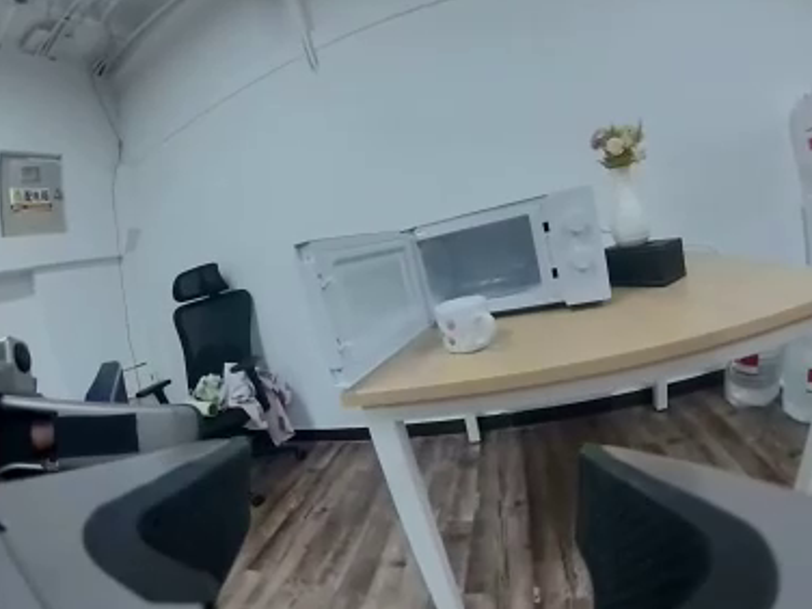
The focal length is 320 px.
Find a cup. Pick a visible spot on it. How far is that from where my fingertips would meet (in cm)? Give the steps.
Where the fingertips would meet: pixel (391, 439), depth ≈ 10.7 cm
Cup: pixel (465, 322), depth ≈ 57.1 cm
Forward = object depth - fingertip depth = 57.1 - 10.7 = 46.4 cm
Right of the fingertips ≈ 10.3 cm
Down from the fingertips ≈ 1.1 cm
Total distance = √(forward² + right² + down²) = √(46.4² + 10.3² + 1.1²) = 47.5 cm
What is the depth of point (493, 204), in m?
1.424
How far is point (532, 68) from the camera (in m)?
1.295
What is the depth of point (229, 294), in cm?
178.5
